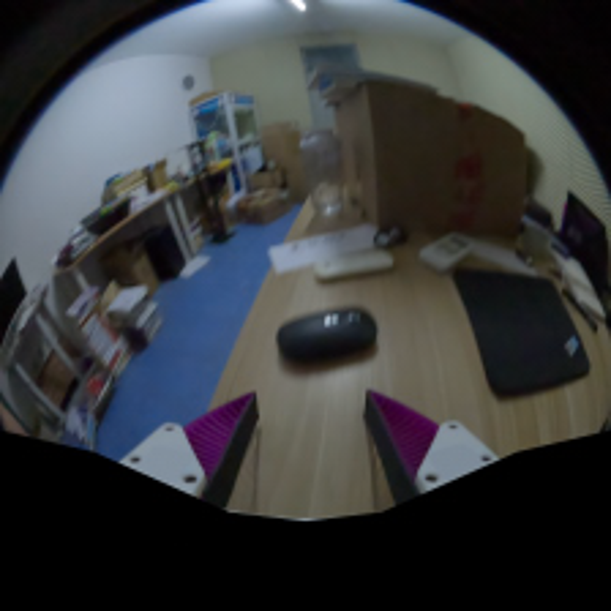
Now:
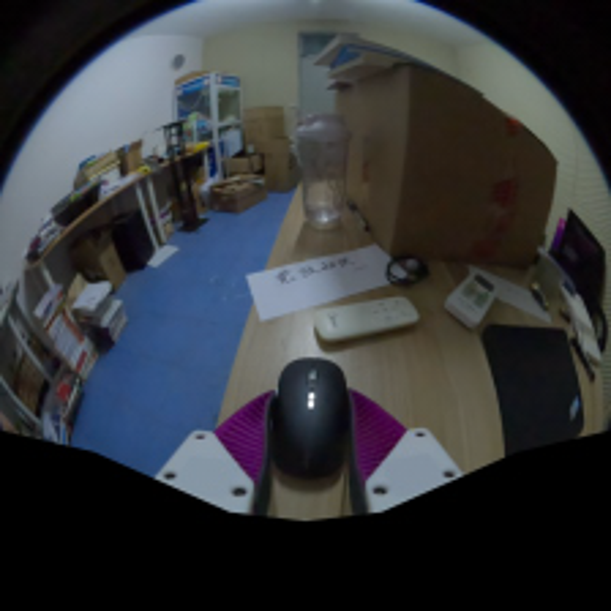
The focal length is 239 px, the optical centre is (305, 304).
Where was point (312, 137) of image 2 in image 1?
[311, 147]
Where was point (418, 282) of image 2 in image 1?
[400, 244]
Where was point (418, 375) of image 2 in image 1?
[391, 297]
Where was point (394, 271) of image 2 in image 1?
[380, 238]
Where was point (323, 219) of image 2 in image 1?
[328, 210]
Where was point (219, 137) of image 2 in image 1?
[241, 154]
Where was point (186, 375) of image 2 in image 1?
[219, 367]
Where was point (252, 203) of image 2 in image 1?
[277, 215]
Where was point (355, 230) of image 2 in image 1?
[355, 217]
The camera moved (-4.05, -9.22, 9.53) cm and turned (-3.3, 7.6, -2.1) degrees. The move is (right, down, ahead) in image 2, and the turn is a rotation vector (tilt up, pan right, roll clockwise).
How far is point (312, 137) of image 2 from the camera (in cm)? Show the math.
Match in image 1: (311, 147)
Lens distortion: too large to triangulate
Estimated depth ~ 30.3 cm
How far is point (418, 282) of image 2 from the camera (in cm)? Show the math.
Match in image 1: (400, 244)
Lens distortion: too large to triangulate
Estimated depth ~ 30.9 cm
